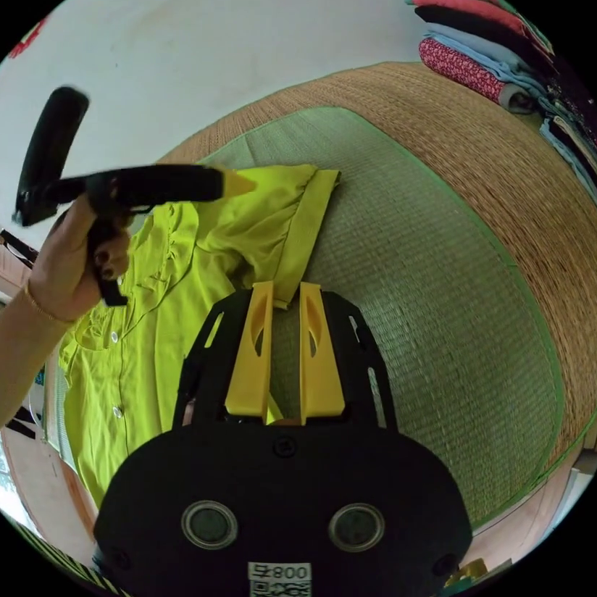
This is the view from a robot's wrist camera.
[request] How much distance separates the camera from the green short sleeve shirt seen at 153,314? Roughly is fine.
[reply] The estimated depth of the green short sleeve shirt seen at 153,314 from the camera is 24 centimeters.
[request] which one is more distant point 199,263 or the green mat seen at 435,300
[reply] Of point 199,263 and the green mat seen at 435,300, the more remote from the camera is point 199,263.
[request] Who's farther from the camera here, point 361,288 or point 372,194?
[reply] Given point 361,288 and point 372,194, the farther one from the lens is point 372,194.
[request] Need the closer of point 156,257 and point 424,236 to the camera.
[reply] Looking at point 156,257 and point 424,236, what sits nearer the lens is point 424,236.
